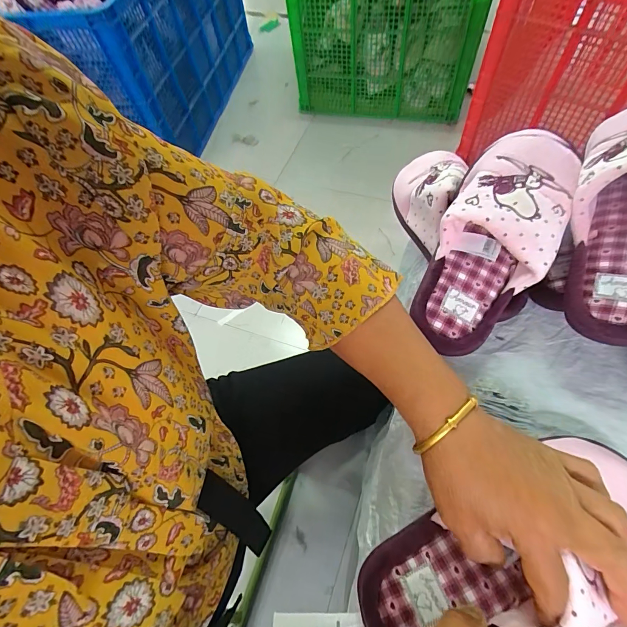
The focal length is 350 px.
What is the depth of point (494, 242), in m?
0.302
